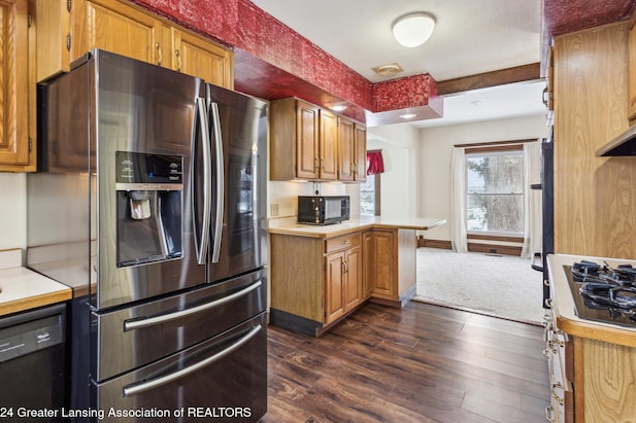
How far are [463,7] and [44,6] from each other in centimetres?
238

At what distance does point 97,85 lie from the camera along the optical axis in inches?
45.3

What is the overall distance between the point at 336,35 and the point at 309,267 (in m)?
1.93

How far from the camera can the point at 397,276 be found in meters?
3.51

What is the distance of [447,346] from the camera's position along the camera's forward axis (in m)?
2.68

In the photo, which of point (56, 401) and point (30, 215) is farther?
point (30, 215)

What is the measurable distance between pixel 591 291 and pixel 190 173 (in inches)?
64.6

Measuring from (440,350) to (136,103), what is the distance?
2659 millimetres

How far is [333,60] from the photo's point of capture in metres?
2.98

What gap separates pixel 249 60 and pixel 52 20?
1.06 metres

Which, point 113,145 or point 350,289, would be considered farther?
point 350,289

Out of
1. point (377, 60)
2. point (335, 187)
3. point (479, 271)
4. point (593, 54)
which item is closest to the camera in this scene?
point (593, 54)

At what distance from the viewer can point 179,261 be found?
1.38 metres

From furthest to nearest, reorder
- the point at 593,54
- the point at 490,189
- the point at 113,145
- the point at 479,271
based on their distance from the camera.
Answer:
the point at 490,189, the point at 479,271, the point at 593,54, the point at 113,145

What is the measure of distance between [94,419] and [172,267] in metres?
0.59

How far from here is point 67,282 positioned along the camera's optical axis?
1324 mm

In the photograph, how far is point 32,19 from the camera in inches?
59.0

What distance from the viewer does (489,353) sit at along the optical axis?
257cm

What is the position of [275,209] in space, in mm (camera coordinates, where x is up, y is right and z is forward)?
(20, -423, 3236)

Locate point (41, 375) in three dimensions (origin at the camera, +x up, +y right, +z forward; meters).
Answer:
(-0.62, -1.04, 1.21)

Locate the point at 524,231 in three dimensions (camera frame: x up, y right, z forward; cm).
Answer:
(-37, 391, 620)

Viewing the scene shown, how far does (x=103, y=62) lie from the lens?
1155mm

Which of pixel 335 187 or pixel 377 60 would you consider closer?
pixel 377 60
